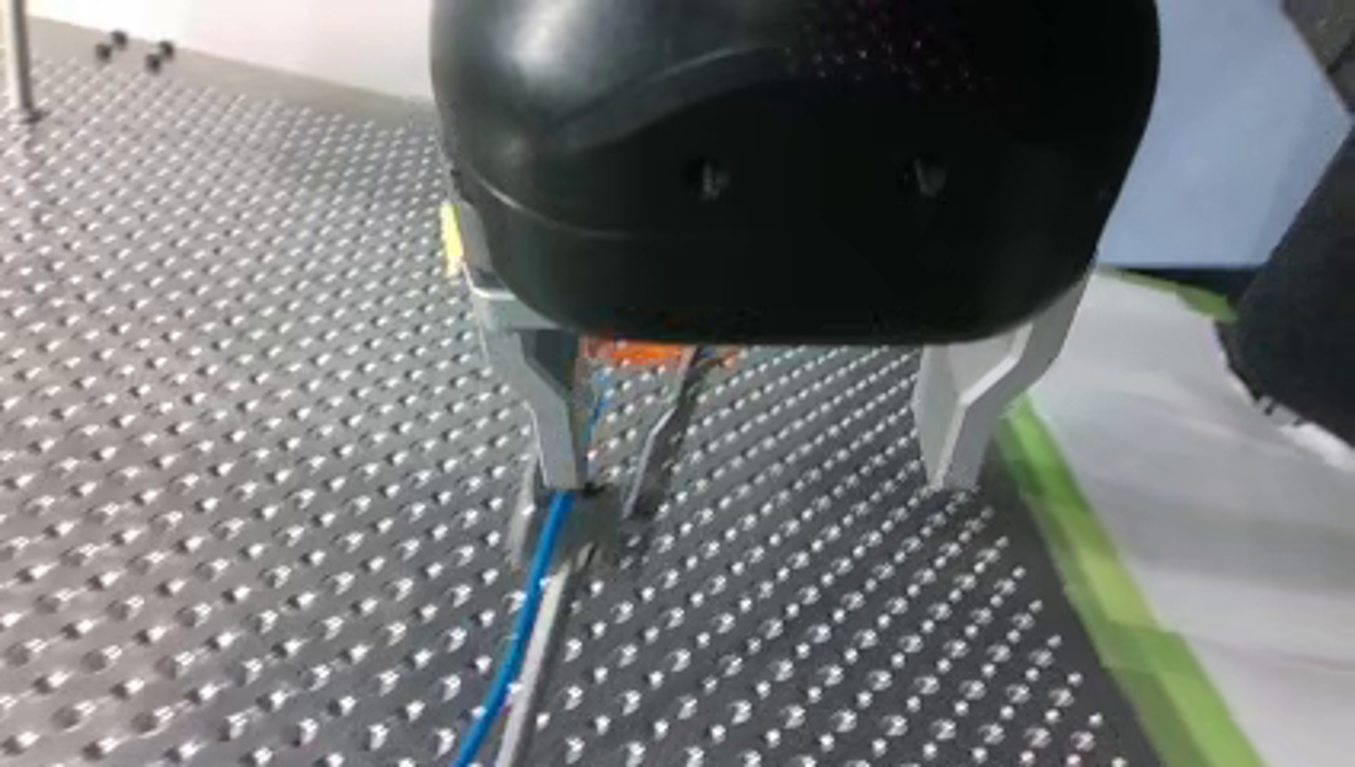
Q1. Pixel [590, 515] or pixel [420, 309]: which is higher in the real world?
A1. Pixel [590, 515]

